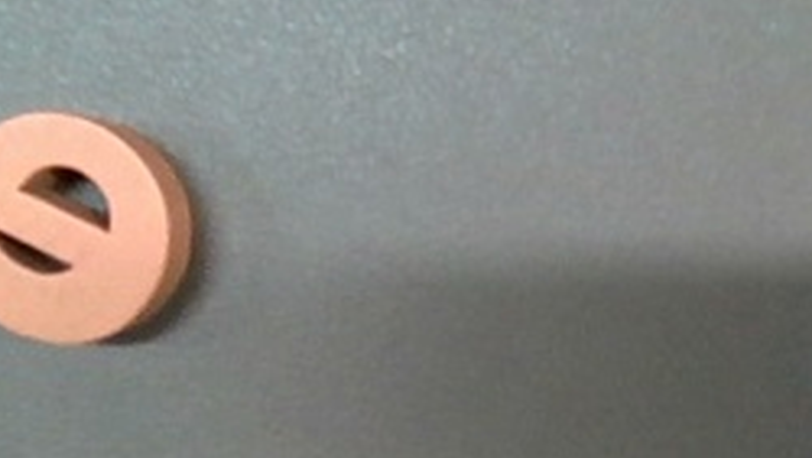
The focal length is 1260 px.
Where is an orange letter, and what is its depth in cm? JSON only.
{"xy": [92, 280], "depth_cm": 14.0}
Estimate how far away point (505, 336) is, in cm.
14.7
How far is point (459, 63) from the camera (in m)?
0.142
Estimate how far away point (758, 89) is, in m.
0.141
